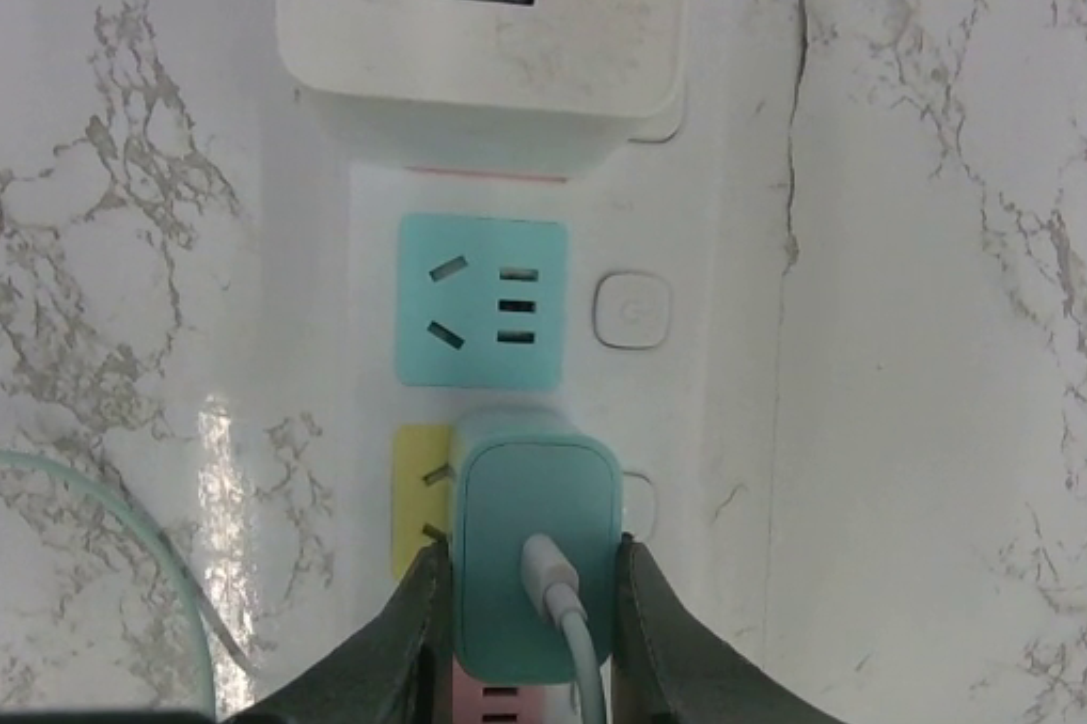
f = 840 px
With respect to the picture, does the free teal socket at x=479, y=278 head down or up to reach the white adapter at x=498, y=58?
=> up
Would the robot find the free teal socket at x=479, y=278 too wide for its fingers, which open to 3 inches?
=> nope
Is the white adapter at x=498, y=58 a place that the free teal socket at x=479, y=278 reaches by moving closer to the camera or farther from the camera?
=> closer
